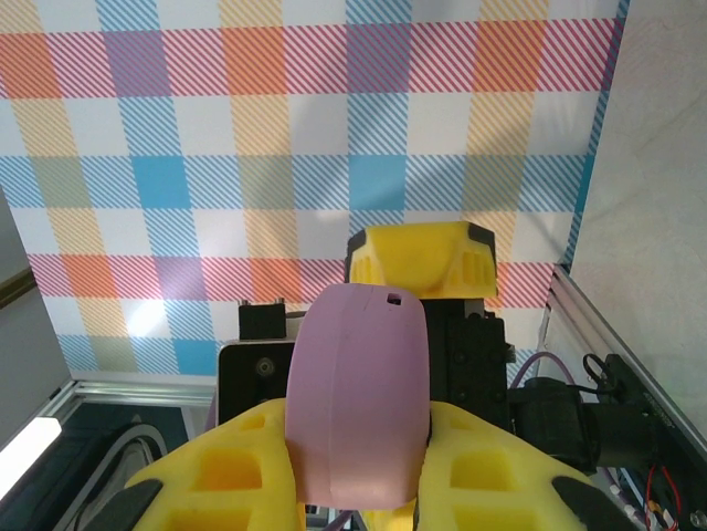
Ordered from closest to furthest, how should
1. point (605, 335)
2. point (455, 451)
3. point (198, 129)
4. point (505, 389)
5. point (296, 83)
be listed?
point (455, 451) → point (505, 389) → point (605, 335) → point (296, 83) → point (198, 129)

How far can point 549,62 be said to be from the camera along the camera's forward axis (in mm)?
581

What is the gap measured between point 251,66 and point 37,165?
0.41m

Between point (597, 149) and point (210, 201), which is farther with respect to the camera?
point (210, 201)

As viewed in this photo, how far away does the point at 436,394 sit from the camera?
18.6 centimetres

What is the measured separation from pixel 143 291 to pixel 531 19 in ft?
2.49

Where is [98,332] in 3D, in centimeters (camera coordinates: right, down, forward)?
(-49.5, 12.9, 85.5)

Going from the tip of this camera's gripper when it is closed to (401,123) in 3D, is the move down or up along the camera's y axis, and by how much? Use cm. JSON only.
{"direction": "up", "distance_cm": 24.4}

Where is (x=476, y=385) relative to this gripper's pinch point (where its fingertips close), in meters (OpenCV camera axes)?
(0.052, 0.014, 0.088)

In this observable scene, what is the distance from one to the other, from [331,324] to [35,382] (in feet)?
6.36

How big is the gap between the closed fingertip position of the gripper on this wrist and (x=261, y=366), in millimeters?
107

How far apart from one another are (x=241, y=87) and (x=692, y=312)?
605mm

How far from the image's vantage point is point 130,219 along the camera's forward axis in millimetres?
739

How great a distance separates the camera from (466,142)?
0.63m

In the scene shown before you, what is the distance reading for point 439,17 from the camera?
57.0 cm

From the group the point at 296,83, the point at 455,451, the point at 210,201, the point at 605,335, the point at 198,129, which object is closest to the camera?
the point at 455,451

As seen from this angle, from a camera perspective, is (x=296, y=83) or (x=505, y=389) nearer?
(x=505, y=389)

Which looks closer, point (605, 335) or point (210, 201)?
point (605, 335)

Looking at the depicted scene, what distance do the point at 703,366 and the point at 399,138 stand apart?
44.8cm

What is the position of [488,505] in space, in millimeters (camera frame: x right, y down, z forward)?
(18, 31, 56)

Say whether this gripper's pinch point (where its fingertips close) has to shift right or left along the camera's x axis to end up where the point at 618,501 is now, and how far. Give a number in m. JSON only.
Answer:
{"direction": "right", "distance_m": 0.034}

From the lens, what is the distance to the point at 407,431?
0.08 metres

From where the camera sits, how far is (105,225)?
749 millimetres

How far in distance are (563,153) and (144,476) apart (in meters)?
0.69

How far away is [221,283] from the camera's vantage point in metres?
0.77

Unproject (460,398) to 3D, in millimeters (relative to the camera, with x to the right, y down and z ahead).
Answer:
(47, 55, 181)

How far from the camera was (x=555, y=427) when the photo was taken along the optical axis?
0.41m
